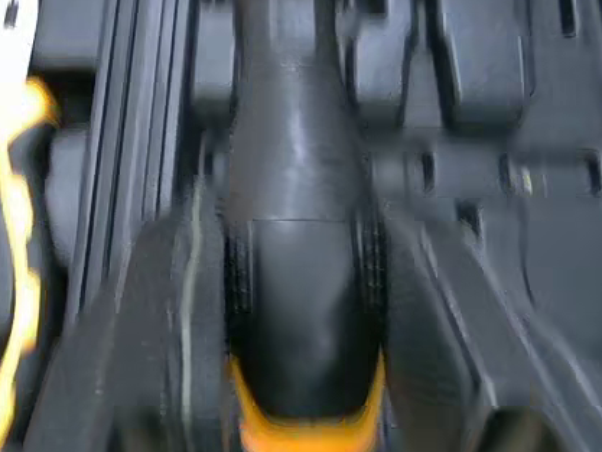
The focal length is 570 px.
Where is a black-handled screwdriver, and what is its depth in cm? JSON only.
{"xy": [305, 290], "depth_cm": 7.3}
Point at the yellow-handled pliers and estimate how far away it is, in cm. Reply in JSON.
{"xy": [3, 111], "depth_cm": 15.0}
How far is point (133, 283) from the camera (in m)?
0.068
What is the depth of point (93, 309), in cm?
6.5
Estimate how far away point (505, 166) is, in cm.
15.3
